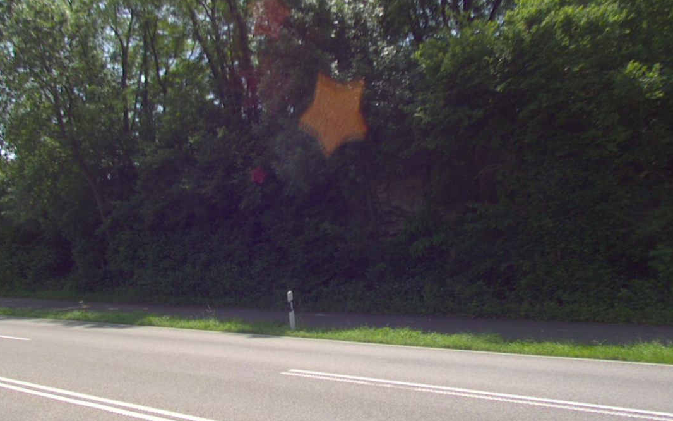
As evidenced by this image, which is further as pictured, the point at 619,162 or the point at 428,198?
the point at 428,198

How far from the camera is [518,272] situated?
21.8 metres

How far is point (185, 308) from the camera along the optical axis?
26.8m

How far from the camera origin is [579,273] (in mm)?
18617

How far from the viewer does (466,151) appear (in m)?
21.6

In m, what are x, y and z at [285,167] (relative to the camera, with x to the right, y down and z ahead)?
(-1.78, -1.43, 21.65)

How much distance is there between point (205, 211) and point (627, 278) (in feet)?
53.6

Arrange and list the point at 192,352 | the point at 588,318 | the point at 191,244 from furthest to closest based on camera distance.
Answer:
the point at 191,244, the point at 588,318, the point at 192,352

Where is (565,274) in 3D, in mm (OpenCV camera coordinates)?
(6473, 1801, 19102)

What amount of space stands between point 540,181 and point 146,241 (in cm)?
1879

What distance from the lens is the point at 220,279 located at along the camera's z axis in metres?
26.4

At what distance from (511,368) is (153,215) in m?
22.6

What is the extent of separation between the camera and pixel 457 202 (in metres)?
24.1

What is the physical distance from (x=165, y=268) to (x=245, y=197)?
254 inches

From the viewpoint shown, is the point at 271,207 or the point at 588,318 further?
the point at 271,207

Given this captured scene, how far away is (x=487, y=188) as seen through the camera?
23587 millimetres

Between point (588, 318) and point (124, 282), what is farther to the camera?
point (124, 282)

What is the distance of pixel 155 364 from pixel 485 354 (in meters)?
5.74

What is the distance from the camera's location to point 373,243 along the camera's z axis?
85.0 feet

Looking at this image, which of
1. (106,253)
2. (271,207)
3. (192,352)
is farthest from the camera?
(106,253)

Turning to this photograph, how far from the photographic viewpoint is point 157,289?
29.0m

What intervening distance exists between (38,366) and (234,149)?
1781cm

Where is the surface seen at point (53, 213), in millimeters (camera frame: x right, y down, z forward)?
(-16842, 101, 35848)
